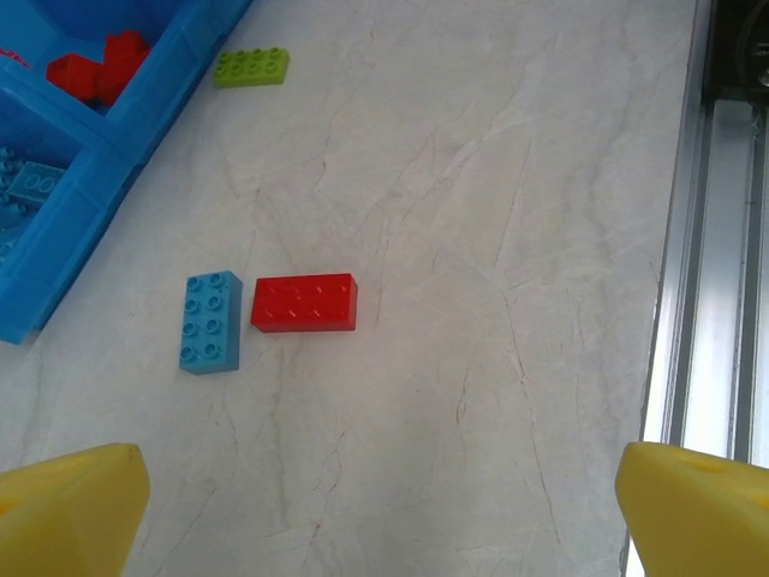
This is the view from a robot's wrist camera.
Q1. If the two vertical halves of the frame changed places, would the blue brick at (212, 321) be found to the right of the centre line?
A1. Yes.

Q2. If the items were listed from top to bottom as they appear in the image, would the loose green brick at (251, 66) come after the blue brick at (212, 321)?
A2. No.

